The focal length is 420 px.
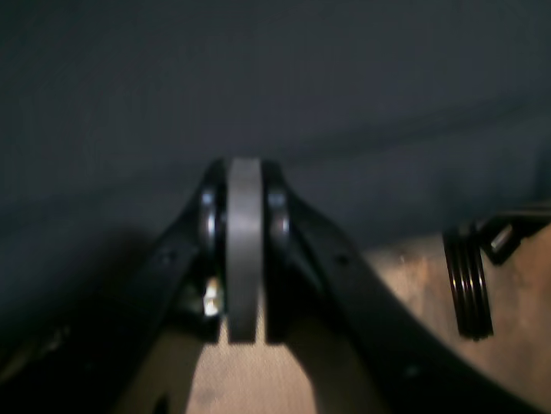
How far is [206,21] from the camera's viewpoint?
0.186 metres

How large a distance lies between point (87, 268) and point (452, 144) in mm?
195

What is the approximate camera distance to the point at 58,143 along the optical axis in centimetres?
16.4

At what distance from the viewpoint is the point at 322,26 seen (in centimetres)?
20.7

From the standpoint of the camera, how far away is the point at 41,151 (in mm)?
162

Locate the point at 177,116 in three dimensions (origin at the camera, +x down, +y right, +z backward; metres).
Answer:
(-0.039, -0.043, -0.181)

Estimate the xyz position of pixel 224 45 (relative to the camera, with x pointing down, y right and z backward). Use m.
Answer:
(-0.071, -0.023, -0.189)

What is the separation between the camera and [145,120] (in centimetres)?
17.6

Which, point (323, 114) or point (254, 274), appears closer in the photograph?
point (254, 274)

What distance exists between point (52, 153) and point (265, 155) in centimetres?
9.0

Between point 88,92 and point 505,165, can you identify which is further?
point 505,165

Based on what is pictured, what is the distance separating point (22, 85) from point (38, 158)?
0.093ft

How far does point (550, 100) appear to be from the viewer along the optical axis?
0.263 m

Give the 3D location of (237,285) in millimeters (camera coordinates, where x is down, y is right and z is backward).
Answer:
(18, -9, -95)

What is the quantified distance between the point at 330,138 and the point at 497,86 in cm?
11.1

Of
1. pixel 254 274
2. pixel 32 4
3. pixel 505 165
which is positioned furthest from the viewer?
pixel 505 165

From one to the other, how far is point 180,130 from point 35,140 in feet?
0.187

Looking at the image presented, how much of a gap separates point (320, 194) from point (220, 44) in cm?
8.3

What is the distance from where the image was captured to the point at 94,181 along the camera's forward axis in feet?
0.554

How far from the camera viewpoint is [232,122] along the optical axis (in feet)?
0.625

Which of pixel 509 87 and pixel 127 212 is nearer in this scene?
pixel 127 212

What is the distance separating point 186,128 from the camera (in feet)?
0.600

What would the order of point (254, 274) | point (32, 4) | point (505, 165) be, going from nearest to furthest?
point (254, 274) → point (32, 4) → point (505, 165)
